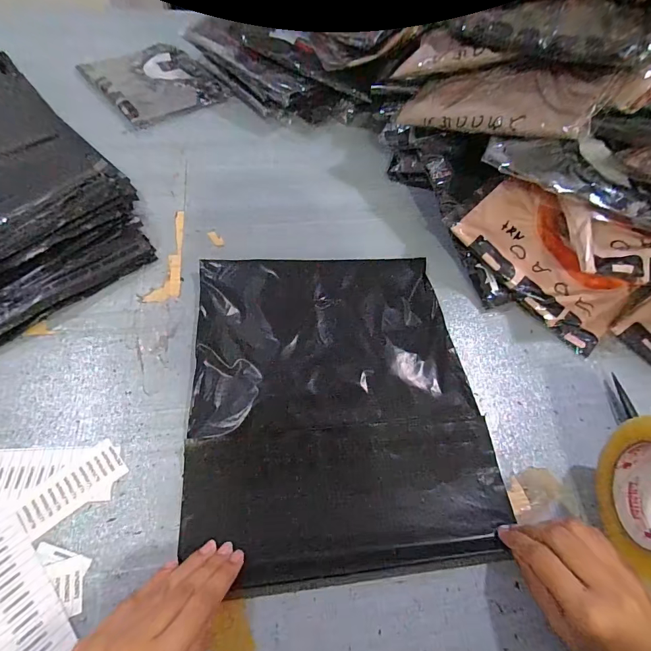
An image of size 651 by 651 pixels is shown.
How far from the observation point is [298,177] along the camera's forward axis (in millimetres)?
575

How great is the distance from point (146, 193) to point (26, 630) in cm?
46.6

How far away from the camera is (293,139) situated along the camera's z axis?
2.068ft

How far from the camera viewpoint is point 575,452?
1.208 feet

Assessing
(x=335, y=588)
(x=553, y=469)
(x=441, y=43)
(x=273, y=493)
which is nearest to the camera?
(x=335, y=588)

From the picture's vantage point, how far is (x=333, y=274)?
43.5 centimetres

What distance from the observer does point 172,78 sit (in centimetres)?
66.2

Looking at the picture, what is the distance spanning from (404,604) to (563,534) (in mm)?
129

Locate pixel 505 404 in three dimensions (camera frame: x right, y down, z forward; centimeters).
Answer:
(18.5, 8.2, 39.4)

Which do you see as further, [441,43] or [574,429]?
[441,43]

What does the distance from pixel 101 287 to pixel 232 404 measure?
8.36 inches

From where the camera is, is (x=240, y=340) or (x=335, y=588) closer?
(x=335, y=588)

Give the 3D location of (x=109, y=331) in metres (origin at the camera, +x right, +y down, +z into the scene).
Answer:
(-0.226, 0.006, 0.402)

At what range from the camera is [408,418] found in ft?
1.187

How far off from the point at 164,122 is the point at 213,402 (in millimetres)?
496

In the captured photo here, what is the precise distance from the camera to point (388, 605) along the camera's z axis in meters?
0.289

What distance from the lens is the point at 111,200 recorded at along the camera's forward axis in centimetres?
43.2

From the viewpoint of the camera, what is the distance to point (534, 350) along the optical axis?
1.424 ft

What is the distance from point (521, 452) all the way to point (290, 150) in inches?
20.77

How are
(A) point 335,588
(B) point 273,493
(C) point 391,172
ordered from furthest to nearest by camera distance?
(C) point 391,172 > (B) point 273,493 > (A) point 335,588

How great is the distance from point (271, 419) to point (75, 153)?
1.345 feet

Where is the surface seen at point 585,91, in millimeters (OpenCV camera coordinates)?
(259, -233, 382)
